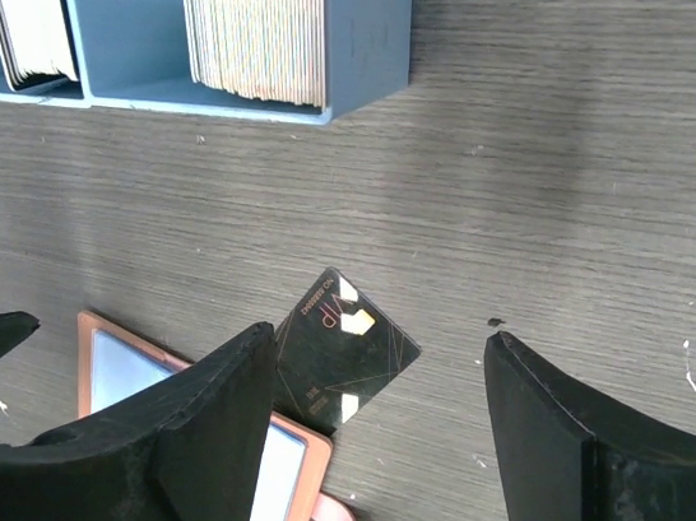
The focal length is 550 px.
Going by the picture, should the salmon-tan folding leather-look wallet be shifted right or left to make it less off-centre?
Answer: right
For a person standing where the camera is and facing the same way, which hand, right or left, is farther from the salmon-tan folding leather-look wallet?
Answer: right
